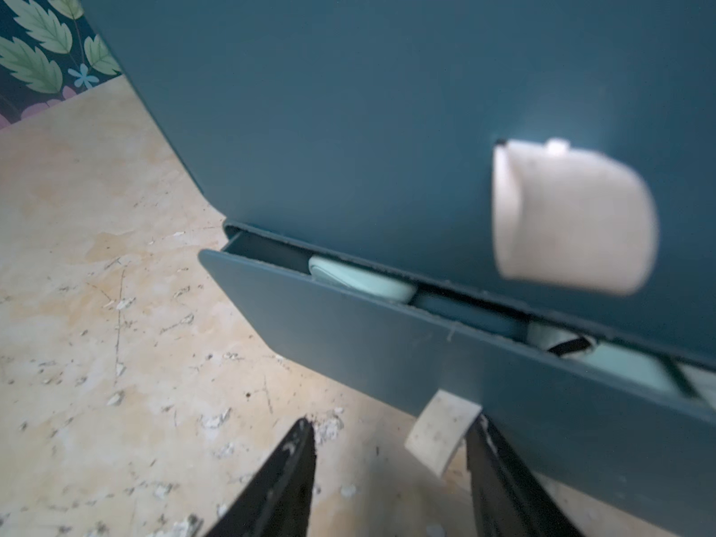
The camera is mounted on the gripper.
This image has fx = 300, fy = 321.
The distance from the camera to the spot at pixel column 222, row 456 is 132 mm.
Between the spot at pixel column 222, row 456 and the spot at pixel column 262, row 125, the distance is 128 mm.
The segment joining the spot at pixel column 398, row 332 and the spot at pixel column 152, row 87 has a length of 81 mm.
Looking through the camera, the spot at pixel column 152, row 87 is about 72 mm away.
The depth of the spot at pixel column 330, row 407 is 137 mm.
From where the picture was taken, the spot at pixel column 100, row 319 is about 188 mm away.
The spot at pixel column 262, row 125 lies at roughly 64 mm from the camera.
